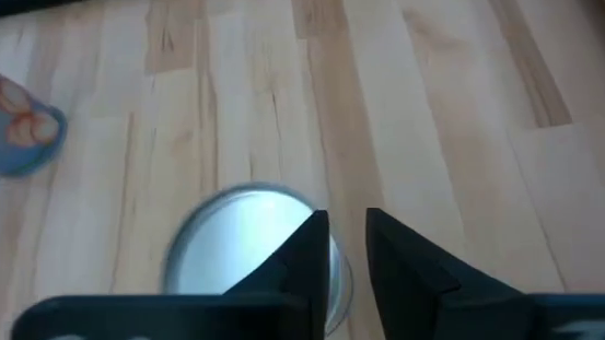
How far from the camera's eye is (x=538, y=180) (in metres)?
0.214

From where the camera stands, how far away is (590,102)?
0.226m

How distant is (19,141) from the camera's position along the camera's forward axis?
25.8 cm

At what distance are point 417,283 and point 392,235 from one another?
2.0 cm

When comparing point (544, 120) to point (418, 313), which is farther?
point (544, 120)

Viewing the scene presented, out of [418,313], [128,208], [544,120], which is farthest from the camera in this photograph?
[128,208]

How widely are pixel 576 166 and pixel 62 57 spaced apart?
41.4 cm

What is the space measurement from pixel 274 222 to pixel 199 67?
0.484 ft

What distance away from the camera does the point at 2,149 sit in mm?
253

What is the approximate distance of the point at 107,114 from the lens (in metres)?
0.290

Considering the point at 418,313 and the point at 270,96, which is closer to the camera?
the point at 418,313

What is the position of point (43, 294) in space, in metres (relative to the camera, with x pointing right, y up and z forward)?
(-0.174, -0.084, 0.243)

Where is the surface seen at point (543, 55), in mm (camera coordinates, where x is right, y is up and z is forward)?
(172, 82, 244)

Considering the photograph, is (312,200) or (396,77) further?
(396,77)

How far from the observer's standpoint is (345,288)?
0.695ft

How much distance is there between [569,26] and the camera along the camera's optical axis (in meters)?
0.249

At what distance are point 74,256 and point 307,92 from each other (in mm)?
201

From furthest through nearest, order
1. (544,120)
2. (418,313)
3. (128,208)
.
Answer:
(128,208)
(544,120)
(418,313)

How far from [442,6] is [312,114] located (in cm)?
13.8

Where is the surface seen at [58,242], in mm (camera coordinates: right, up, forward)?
(-173, -51, 256)

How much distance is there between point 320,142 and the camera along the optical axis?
249 mm

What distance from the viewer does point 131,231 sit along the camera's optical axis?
249 millimetres
